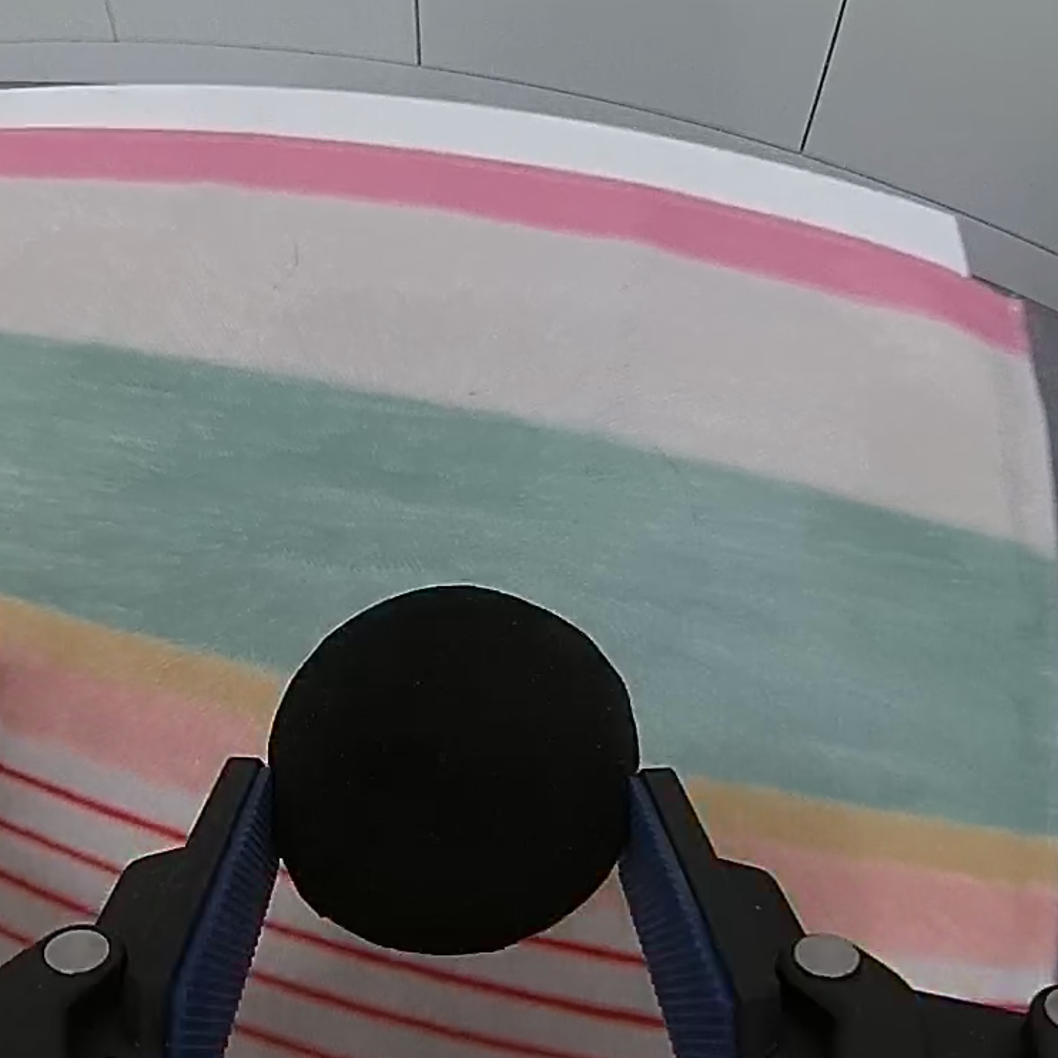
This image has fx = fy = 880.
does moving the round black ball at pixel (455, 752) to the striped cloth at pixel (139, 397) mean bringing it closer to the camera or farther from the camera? Farther
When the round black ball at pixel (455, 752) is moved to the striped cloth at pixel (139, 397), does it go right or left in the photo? Left
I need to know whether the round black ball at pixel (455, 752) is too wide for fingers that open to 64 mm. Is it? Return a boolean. False
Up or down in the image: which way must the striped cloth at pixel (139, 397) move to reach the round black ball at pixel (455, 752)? Down
